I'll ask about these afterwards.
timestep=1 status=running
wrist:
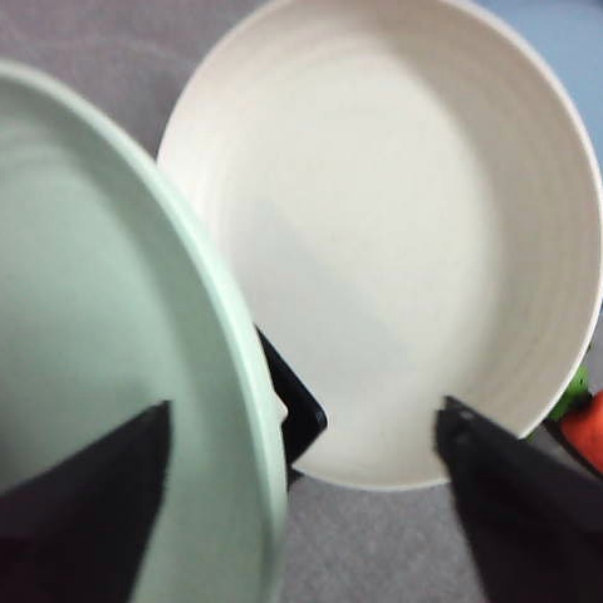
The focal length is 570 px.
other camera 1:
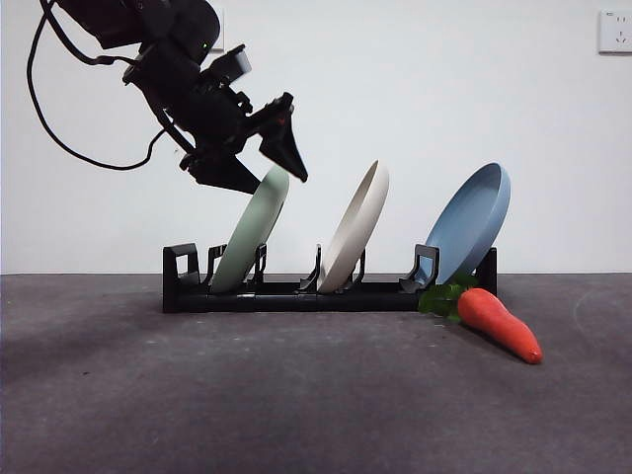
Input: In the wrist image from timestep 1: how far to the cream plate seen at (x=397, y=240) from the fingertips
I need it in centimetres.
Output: Distance is 12.2 cm.
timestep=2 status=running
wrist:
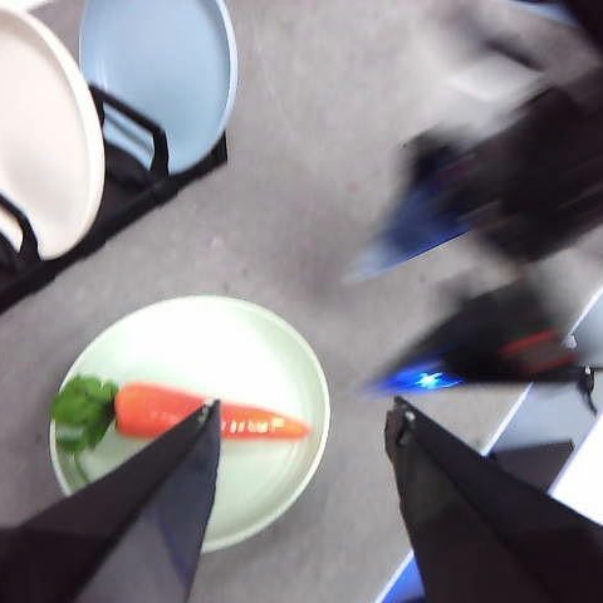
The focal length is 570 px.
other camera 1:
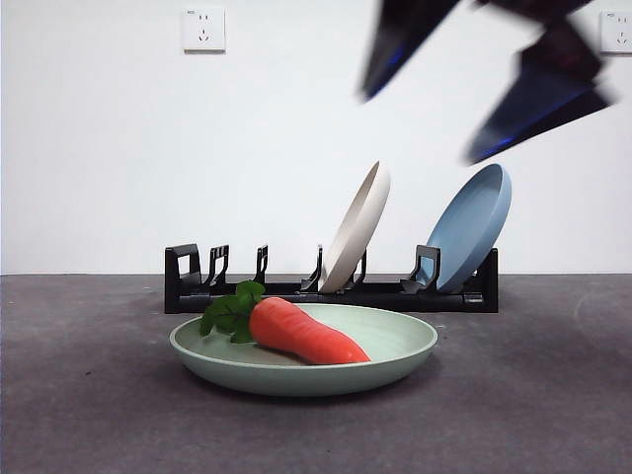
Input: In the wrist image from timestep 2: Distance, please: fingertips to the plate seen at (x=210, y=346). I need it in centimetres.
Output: I estimate 34.9 cm.
